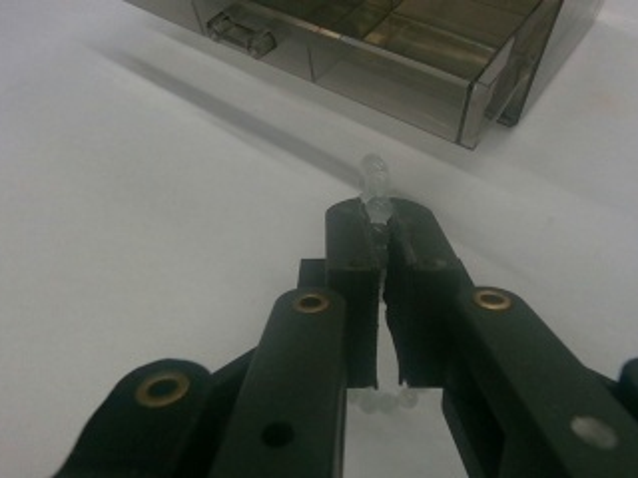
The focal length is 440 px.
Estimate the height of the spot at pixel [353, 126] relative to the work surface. 0.0 centimeters
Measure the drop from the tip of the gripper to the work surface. 5.8 centimeters
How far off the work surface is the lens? 15.3 centimeters
